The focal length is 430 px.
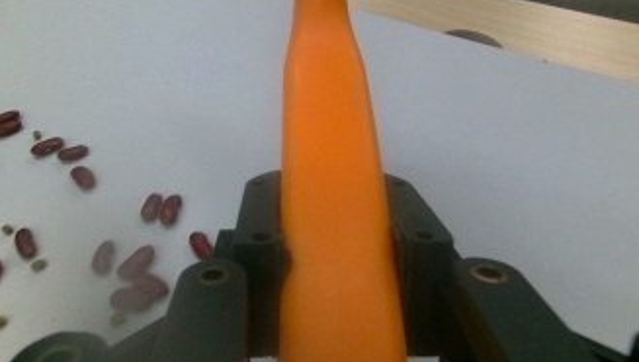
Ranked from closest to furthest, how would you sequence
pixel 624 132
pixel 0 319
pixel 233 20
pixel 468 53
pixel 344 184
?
pixel 344 184 → pixel 0 319 → pixel 624 132 → pixel 468 53 → pixel 233 20

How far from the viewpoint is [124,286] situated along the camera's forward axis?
0.552 feet

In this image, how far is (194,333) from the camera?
0.188 feet

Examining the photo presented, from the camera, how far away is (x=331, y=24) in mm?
88

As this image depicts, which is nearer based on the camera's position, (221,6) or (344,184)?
(344,184)

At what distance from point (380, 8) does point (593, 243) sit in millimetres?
226

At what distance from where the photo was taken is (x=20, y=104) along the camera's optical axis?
23.6 centimetres

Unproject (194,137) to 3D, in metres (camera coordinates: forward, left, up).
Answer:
(0.221, 0.066, 0.023)

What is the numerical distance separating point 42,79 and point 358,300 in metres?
0.267

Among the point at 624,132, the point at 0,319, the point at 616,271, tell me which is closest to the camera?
the point at 0,319

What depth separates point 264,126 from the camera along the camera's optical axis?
226mm

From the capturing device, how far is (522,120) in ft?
0.754

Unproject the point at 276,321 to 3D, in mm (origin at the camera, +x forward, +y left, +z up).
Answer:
(79, 8, -26)

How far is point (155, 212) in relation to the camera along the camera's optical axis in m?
0.190

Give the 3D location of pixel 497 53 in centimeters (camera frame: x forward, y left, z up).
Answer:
(26.5, -10.7, 7.7)

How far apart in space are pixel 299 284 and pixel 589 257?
0.156m

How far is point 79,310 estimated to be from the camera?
0.162 meters

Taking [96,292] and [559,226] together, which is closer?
[96,292]

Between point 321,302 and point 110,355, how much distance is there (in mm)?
34

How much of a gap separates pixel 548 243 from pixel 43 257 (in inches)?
8.53

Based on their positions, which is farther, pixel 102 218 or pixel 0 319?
pixel 102 218

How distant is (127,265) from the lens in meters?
0.172

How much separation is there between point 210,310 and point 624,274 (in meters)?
0.180
